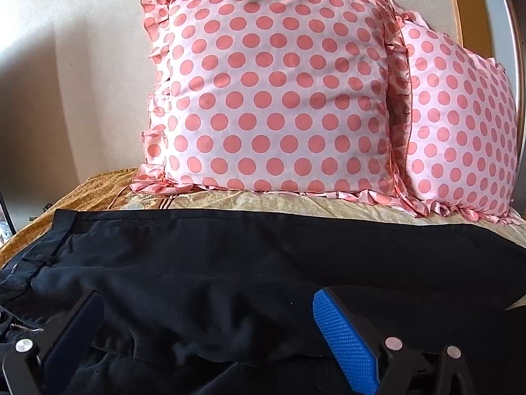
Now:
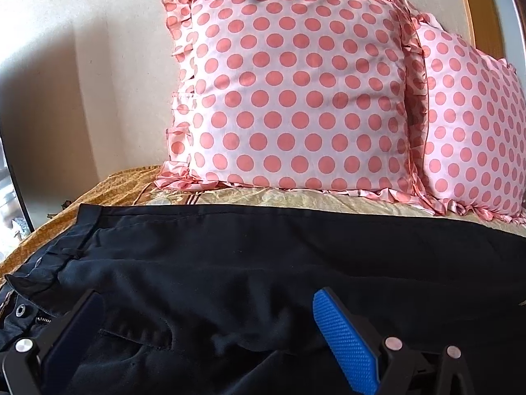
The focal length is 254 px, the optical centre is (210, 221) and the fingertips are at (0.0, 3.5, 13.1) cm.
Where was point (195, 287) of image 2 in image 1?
[161, 296]
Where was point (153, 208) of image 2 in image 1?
[126, 213]
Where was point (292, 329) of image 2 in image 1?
[254, 339]
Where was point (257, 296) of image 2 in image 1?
[218, 306]
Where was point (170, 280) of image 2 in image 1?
[137, 288]
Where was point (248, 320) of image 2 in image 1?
[210, 330]
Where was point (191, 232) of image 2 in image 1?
[162, 238]
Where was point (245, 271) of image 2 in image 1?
[208, 279]
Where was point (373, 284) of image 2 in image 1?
[343, 294]
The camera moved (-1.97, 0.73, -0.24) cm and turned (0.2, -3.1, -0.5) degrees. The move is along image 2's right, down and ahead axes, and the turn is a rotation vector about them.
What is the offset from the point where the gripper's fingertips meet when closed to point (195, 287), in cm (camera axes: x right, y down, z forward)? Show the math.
Same point in image 1: (161, 296)
Lens distortion: too large to triangulate
Depth ≈ 20.0 cm
Right of the camera ≈ -1.2 cm
Down from the camera ≈ 5.4 cm
From the fingertips = (right, down, depth) - fingertips = (-1.2, 5.4, 20.0) - (0.0, 3.5, 13.1) = (-1.2, 1.9, 6.9) cm
Between the fingers? no
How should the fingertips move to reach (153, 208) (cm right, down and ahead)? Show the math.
Same point in image 1: (126, 213)
Lens distortion: too large to triangulate
Depth ≈ 36.1 cm
Right of the camera = (x - centre x) · depth / focal length = (153 - 210) · 36.1 / 254 = -8.1 cm
Down from the camera = (y - centre y) · depth / focal length = (208 - 221) · 36.1 / 254 = -1.8 cm
From the fingertips = (right, down, depth) - fingertips = (-8.1, -1.8, 36.1) - (0.0, 3.5, 13.1) = (-8.1, -5.3, 23.0) cm
Between the fingers? no
